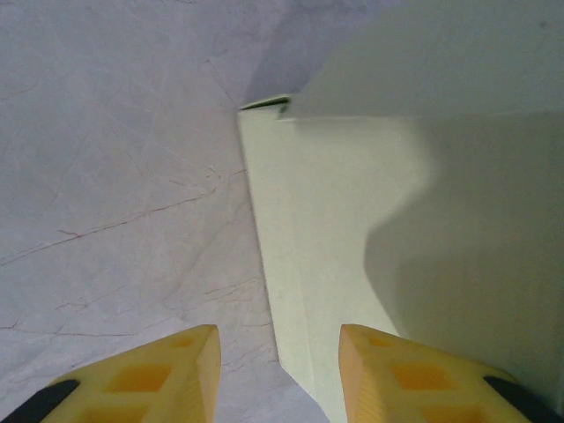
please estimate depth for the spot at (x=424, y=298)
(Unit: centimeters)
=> The distance between the lens and the spot at (x=424, y=298) is 8.4 centimeters.
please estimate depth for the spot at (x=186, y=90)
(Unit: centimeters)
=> The distance between the lens and the spot at (x=186, y=90) is 15.0 centimeters.
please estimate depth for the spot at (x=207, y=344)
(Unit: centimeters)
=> The distance between the lens and the spot at (x=207, y=344) is 7.8 centimeters.
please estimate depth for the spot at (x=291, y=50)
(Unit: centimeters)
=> The distance between the lens and the spot at (x=291, y=50) is 17.8 centimeters.
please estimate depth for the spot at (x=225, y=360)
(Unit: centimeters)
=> The distance between the lens and the spot at (x=225, y=360) is 18.6 centimeters.
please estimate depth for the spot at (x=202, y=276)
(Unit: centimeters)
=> The distance between the lens and the spot at (x=202, y=276) is 17.0 centimeters.
